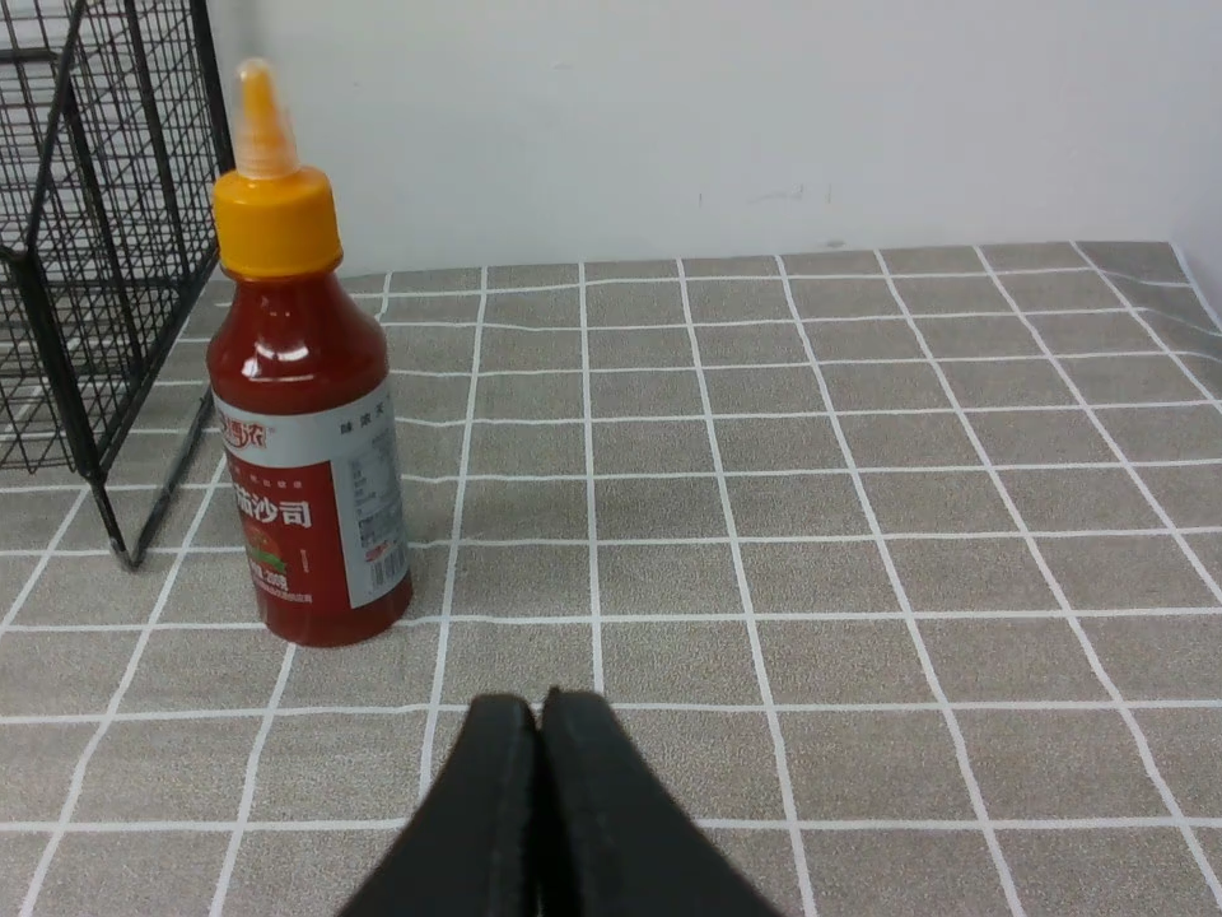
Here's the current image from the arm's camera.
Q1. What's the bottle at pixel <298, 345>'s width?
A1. 5.0 centimetres

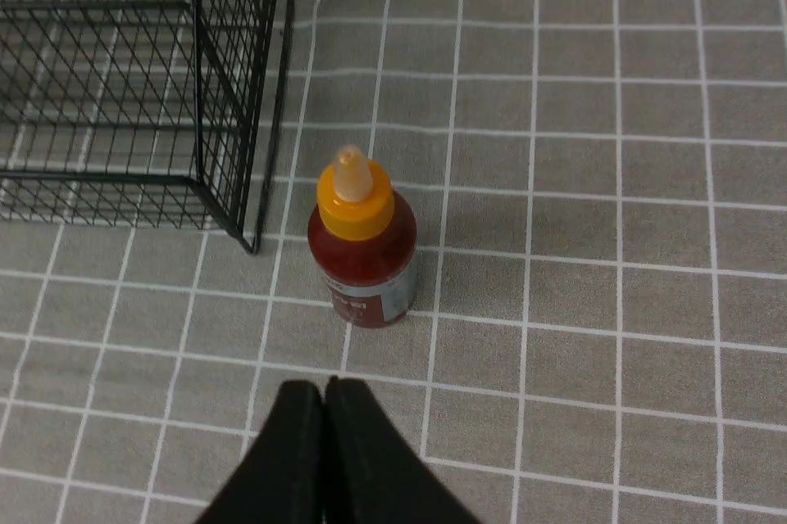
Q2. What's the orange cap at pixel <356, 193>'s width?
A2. 3.4 centimetres

